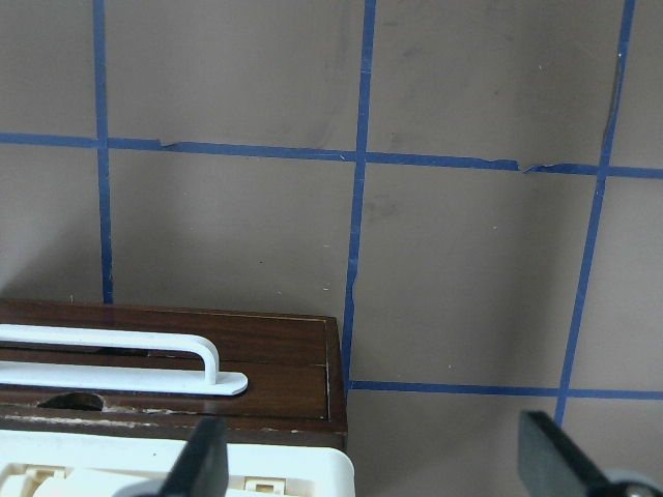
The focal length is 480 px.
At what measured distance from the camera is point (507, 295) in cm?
49.5

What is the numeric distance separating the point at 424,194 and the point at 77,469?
0.356 m

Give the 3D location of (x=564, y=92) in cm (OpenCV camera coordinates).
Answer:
(21.5, -14.5, 45.4)

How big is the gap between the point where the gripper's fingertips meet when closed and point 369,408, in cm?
37.8

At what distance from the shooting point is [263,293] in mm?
488

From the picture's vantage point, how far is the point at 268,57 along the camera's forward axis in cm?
44.1

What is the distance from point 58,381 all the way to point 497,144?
41.5cm

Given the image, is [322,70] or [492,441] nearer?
[322,70]

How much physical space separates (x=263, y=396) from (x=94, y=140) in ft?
0.977

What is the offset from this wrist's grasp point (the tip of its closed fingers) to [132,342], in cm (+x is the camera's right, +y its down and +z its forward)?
(-14.8, 0.5, 16.1)

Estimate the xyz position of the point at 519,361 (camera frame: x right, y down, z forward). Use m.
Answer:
(0.194, 0.125, 0.511)

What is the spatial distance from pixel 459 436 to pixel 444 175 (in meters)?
0.287

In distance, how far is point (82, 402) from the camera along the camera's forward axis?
0.315m

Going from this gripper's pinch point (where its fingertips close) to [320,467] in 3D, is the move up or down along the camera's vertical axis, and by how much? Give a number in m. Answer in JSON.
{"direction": "down", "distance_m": 0.073}

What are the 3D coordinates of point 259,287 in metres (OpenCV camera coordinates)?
(-0.079, 0.043, 0.487)

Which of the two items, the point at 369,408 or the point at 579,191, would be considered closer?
the point at 579,191

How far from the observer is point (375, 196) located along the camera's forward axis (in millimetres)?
470

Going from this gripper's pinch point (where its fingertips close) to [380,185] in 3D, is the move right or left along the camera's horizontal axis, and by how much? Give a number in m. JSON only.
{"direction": "right", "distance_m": 0.031}

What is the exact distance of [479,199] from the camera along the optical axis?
47.3 cm

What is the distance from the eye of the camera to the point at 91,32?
17.02 inches

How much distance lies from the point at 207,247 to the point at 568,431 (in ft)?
1.442

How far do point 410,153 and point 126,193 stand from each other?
0.277 metres

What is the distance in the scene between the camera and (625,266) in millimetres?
492

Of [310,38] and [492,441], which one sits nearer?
[310,38]

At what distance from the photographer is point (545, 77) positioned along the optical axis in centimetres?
45.1
